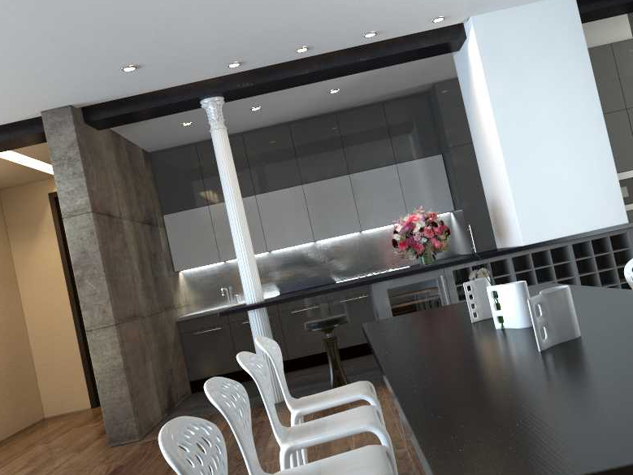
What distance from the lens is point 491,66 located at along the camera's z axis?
6298 mm

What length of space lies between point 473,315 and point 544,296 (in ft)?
4.42

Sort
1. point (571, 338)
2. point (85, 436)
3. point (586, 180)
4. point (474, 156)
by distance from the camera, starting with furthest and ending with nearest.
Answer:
point (474, 156) > point (85, 436) > point (586, 180) > point (571, 338)

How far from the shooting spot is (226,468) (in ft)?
6.13

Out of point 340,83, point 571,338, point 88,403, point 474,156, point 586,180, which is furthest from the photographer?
point 88,403

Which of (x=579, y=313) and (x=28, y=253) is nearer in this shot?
(x=579, y=313)

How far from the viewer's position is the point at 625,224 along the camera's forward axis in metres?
6.21

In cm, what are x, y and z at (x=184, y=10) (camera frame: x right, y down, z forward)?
(-88, -151, 483)

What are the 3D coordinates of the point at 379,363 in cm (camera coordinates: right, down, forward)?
(24, 49, 282)

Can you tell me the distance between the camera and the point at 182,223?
900 cm

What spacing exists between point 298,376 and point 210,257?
198 cm

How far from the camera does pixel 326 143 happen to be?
899 centimetres

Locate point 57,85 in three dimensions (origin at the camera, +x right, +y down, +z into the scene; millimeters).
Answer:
(-2073, -1212, 5779)

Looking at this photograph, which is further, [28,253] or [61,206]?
[28,253]

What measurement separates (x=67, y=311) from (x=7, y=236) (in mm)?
1244

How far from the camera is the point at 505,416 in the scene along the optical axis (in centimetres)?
154

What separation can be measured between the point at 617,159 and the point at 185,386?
571 cm

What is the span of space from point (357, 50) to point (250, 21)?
5.21 ft

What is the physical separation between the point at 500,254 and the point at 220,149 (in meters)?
2.72

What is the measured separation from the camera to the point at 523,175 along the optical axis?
20.5 ft

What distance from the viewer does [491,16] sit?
632cm

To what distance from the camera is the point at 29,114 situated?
638 cm

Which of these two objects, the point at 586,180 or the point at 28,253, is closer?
the point at 586,180
